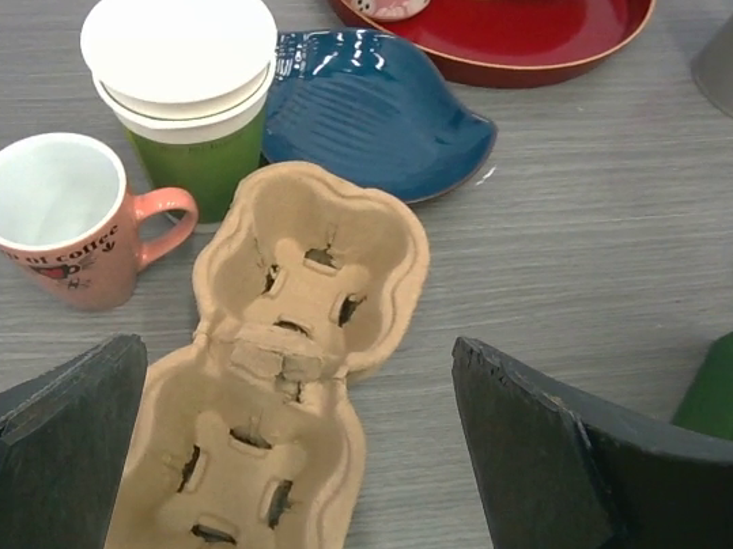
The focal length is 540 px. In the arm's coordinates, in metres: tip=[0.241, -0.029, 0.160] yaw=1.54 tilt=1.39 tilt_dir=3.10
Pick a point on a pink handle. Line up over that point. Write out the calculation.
Pink handle: at (186, 207)
Where the gripper would land: (288, 445)
Offset right in the image ≈ -0.053 m
Offset up in the image ≈ 0.111 m
Image right, in the arm's axes = (cos(yaw), sin(yaw)) = (cos(1.54), sin(1.54)) = (0.031, 1.000)
Image up, in the arm's axes = (-sin(yaw), cos(yaw)) = (-1.000, 0.031)
Move = offset right · image right + offset up · image up = -0.053 · (0.031, 1.000) + 0.111 · (-1.000, 0.031) = (-0.113, -0.050) m
New position = tip + move = (0.241, -0.029) + (-0.113, -0.050) = (0.128, -0.079) m
Length of the move = √((-0.113)² + (-0.050)²) = 0.124 m
Lined up before moving (within 0.02 m)? 0.124 ≥ 0.02, so no
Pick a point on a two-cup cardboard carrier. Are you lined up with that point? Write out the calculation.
Two-cup cardboard carrier: at (283, 366)
Where the gripper would land: (288, 445)
Offset right in the image ≈ -0.003 m
Offset up in the image ≈ 0.025 m
Image right, in the arm's axes = (cos(yaw), sin(yaw)) = (cos(1.54), sin(1.54)) = (0.031, 1.000)
Image up, in the arm's axes = (-sin(yaw), cos(yaw)) = (-1.000, 0.031)
Move = offset right · image right + offset up · image up = -0.003 · (0.031, 1.000) + 0.025 · (-1.000, 0.031) = (-0.025, -0.002) m
New position = tip + move = (0.241, -0.029) + (-0.025, -0.002) = (0.216, -0.031) m
Length of the move = √((-0.025)² + (-0.002)²) = 0.025 m
Lined up (within 0.02 m)? 0.025 ≥ 0.02, so no
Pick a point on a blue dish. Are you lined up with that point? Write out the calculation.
Blue dish: at (377, 105)
Where the gripper would land: (288, 445)
Offset right in the image ≈ 0.063 m
Offset up in the image ≈ 0.250 m
Image right, in the arm's axes = (cos(yaw), sin(yaw)) = (cos(1.54), sin(1.54)) = (0.031, 1.000)
Image up, in the arm's axes = (-sin(yaw), cos(yaw)) = (-1.000, 0.031)
Move = offset right · image right + offset up · image up = 0.063 · (0.031, 1.000) + 0.250 · (-1.000, 0.031) = (-0.248, 0.071) m
New position = tip + move = (0.241, -0.029) + (-0.248, 0.071) = (-0.007, 0.042) m
Length of the move = √((-0.248)² + 0.071²) = 0.258 m
Lined up (within 0.02 m)? 0.258 ≥ 0.02, so no
